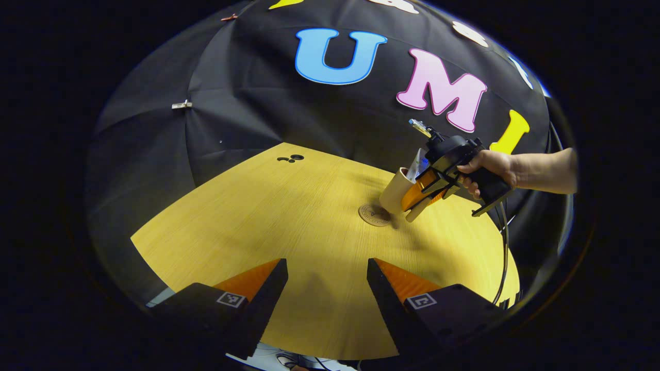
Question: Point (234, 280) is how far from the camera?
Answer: 9.4cm.

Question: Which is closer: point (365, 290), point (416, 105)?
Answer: Point (365, 290).

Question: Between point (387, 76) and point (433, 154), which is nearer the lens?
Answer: Point (433, 154).

